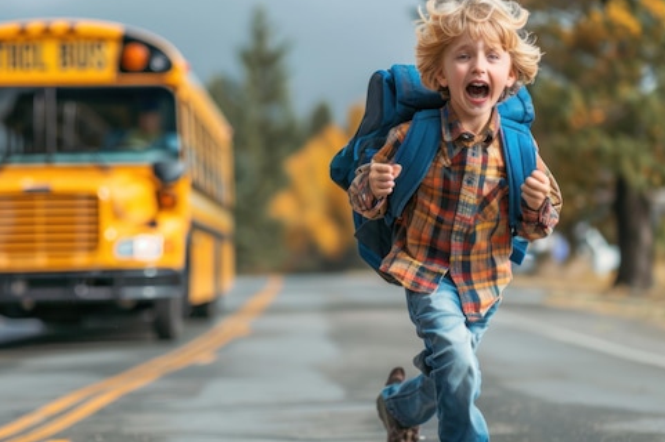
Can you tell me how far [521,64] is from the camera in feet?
14.6

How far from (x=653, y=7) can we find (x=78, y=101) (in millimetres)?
11977

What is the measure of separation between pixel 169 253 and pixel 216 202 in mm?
4942

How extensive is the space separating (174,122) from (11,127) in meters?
1.64

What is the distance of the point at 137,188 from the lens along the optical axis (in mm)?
13151

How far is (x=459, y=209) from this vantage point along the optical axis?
178 inches

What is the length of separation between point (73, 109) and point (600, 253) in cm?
3500

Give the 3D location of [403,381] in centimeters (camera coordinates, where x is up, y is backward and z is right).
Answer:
(-63, -532, 28)

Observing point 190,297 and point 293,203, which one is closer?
point 190,297

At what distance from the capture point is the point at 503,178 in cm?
456

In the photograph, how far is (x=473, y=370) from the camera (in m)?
4.52

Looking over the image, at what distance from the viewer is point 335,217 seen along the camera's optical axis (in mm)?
67962

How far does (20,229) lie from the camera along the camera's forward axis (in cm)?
1283

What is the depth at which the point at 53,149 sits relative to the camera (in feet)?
44.3

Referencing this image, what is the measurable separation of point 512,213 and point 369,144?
54 cm

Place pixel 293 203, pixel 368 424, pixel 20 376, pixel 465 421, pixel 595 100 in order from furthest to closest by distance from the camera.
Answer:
pixel 293 203 → pixel 595 100 → pixel 20 376 → pixel 368 424 → pixel 465 421

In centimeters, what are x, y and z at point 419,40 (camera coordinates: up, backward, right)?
(60, -449, 29)

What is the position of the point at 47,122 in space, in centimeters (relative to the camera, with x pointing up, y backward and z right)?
(100, -1362, -287)

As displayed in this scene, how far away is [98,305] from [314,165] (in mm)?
57589

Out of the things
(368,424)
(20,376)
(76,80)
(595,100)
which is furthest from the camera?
(595,100)

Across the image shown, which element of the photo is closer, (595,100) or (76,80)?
(76,80)

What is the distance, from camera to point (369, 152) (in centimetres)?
461

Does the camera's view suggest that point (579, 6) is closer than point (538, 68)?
No
